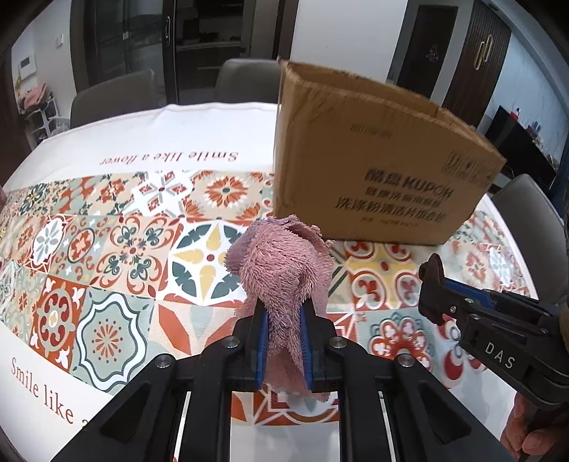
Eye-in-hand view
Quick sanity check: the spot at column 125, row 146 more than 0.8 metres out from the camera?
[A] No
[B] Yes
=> [A] No
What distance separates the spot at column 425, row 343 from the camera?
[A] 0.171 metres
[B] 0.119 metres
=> [A] 0.171 metres
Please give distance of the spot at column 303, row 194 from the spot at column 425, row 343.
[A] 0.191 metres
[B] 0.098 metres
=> [A] 0.191 metres
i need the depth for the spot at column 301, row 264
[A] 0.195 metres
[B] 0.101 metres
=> [B] 0.101 metres
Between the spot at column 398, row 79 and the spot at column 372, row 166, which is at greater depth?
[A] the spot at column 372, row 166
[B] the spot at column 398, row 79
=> [B] the spot at column 398, row 79
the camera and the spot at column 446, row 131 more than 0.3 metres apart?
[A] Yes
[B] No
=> [B] No
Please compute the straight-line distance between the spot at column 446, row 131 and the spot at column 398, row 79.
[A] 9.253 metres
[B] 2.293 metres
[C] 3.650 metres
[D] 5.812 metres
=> [C] 3.650 metres
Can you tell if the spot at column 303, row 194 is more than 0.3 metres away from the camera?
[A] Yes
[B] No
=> [B] No
